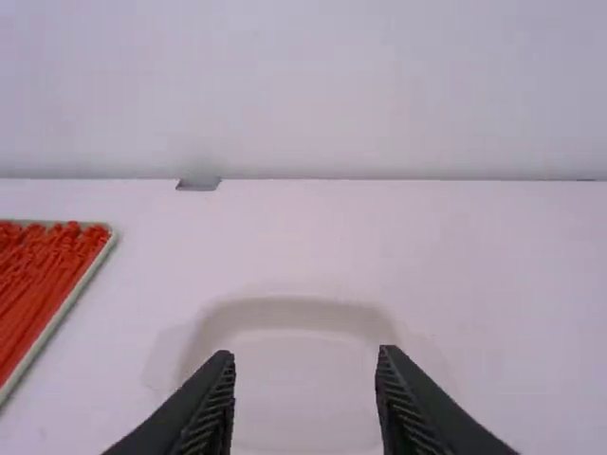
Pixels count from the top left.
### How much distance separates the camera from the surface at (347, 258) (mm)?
436mm

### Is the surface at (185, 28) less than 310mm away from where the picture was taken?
nope

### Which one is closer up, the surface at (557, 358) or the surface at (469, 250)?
the surface at (557, 358)

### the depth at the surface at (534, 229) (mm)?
455mm

